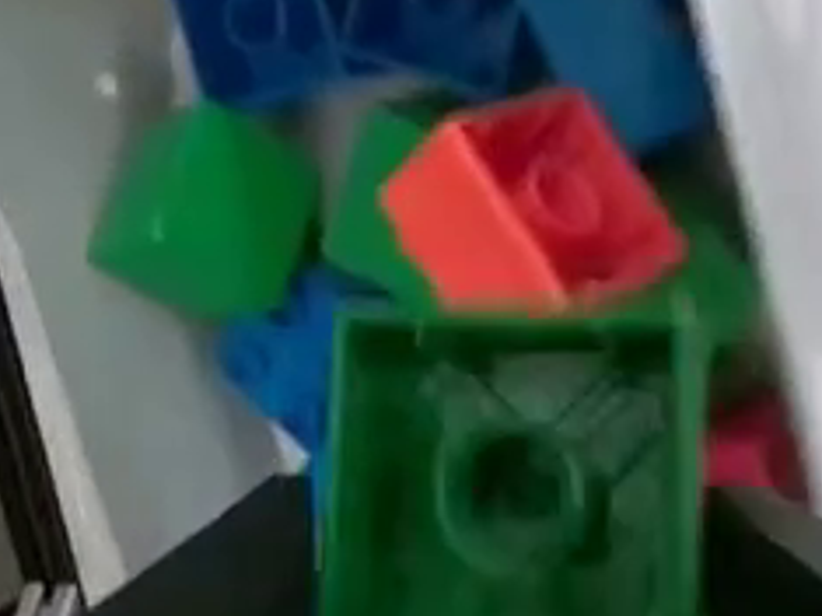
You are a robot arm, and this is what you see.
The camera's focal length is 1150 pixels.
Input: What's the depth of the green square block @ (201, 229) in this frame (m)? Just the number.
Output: 0.215
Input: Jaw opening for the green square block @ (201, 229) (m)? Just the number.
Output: 0.038
